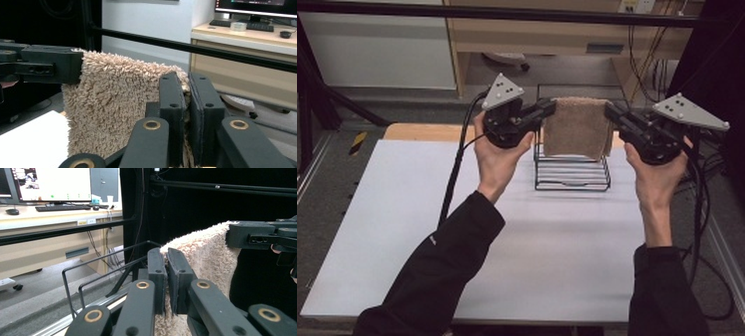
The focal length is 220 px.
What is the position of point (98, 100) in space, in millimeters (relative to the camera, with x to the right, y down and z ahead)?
(-37, 12, 165)

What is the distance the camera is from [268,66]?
36.79 inches

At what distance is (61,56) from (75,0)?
1511mm

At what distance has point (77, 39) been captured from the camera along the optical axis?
172.9cm

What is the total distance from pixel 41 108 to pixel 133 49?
0.942 meters

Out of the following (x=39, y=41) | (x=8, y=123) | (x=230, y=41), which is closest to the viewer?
(x=230, y=41)

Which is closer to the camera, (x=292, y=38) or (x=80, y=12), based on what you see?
(x=292, y=38)

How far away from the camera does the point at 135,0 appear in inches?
62.11

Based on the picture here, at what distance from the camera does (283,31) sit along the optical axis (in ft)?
4.107

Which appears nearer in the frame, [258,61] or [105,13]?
[258,61]

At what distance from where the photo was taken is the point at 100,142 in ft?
0.580

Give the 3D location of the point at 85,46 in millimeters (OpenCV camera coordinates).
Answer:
(-461, -282, 1628)

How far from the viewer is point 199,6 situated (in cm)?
143.9

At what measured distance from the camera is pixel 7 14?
1.318 m

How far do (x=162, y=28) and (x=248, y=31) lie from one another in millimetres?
589

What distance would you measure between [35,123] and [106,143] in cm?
59.0

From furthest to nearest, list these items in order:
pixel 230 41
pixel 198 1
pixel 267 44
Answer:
pixel 198 1 > pixel 230 41 > pixel 267 44

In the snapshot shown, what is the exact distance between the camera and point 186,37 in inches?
57.53

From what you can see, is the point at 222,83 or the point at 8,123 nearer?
the point at 222,83

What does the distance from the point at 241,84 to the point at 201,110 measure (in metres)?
1.444

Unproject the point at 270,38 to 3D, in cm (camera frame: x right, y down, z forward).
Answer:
(72.0, -26.9, 121.1)

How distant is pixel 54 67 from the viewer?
0.506 feet

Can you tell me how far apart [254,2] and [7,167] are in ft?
5.495
